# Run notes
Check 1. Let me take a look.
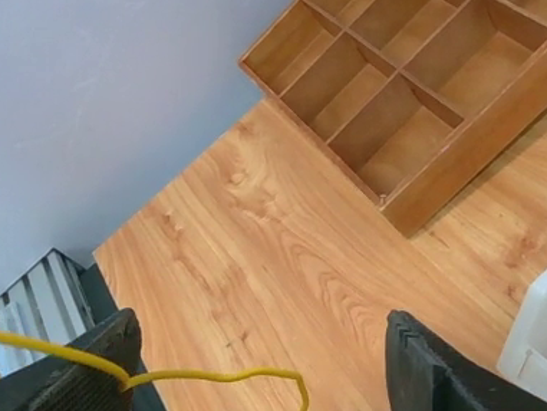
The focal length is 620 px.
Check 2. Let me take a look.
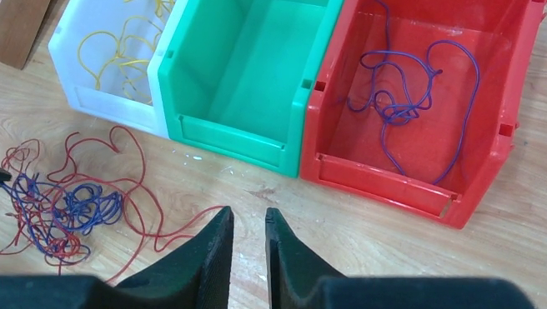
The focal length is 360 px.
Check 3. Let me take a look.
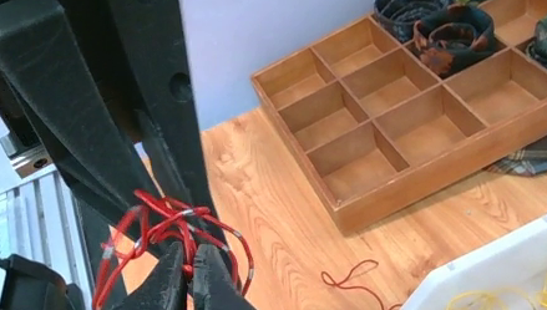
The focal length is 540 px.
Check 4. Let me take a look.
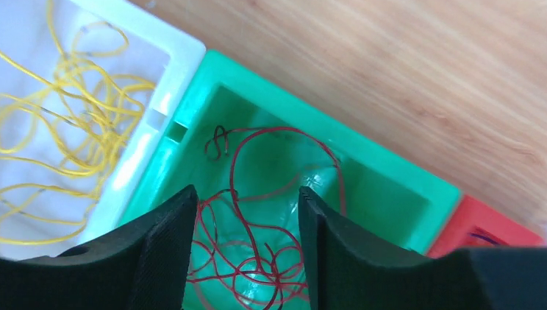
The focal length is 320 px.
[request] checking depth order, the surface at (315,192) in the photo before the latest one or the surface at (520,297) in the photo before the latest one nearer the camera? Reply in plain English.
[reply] Going with the surface at (520,297) in the photo before the latest one.
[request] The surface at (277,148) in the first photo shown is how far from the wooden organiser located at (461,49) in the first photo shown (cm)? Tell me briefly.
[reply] Around 18.9 centimetres, point to point.
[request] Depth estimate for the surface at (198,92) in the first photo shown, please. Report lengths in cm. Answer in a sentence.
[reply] I'd estimate 66.0 centimetres.
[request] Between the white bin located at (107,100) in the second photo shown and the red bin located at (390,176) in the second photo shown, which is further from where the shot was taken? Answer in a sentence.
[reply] The white bin is further away.
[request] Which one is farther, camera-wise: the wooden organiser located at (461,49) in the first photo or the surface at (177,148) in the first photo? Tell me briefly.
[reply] Probably the surface at (177,148) in the first photo.
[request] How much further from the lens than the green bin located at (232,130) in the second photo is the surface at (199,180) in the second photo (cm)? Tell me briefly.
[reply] Around 4.5 centimetres, I think.
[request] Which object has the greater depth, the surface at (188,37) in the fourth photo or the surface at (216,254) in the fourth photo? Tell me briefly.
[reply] Probably the surface at (216,254) in the fourth photo.
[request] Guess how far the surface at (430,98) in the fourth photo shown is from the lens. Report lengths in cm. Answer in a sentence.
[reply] It's roughly 20.7 centimetres from the lens.
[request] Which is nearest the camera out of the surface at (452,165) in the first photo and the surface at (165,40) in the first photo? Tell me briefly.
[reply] The surface at (452,165) in the first photo, I think.
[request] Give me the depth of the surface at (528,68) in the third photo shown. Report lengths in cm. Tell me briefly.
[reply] Around 59.8 centimetres.
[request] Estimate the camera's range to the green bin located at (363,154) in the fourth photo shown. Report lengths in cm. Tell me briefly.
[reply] Maybe 13.0 centimetres.
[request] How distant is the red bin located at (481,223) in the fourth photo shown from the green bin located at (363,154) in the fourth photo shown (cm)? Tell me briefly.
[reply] Roughly 5.9 centimetres.
